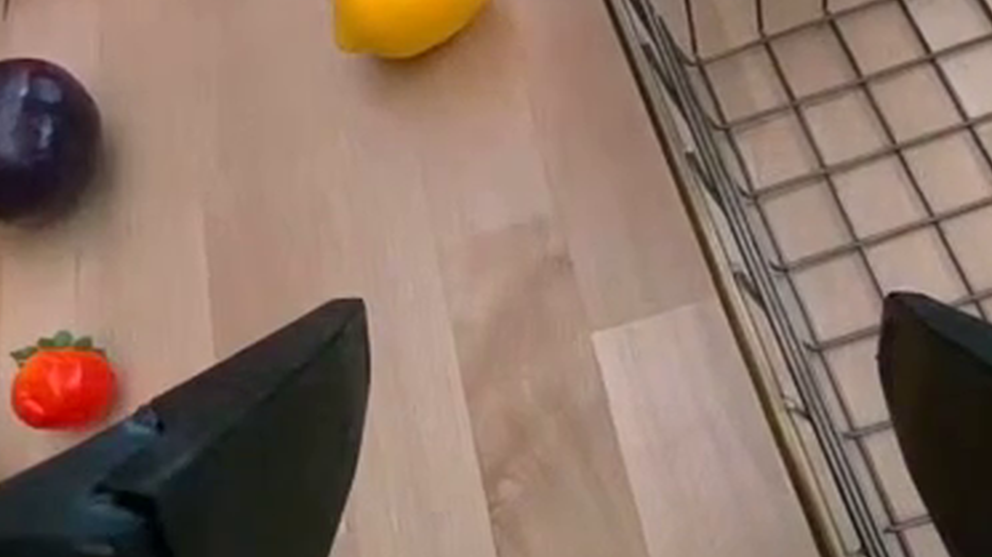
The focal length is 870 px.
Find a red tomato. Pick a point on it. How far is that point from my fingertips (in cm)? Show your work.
Where the fingertips would meet: at (617, 350), depth ≈ 10.9 cm
Red tomato: at (68, 379), depth ≈ 31.0 cm
Ahead = object depth - fingertip depth = 31.0 - 10.9 = 20.1 cm
Right of the fingertips ≈ -17.8 cm
Down from the fingertips ≈ 4.5 cm
Straight-line distance = sqrt(ahead^2 + right^2 + down^2) = sqrt(20.1^2 + (-17.8)^2 + 4.5^2) = 27.2 cm
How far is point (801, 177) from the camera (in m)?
0.306
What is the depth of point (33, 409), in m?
0.307
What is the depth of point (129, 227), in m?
0.361
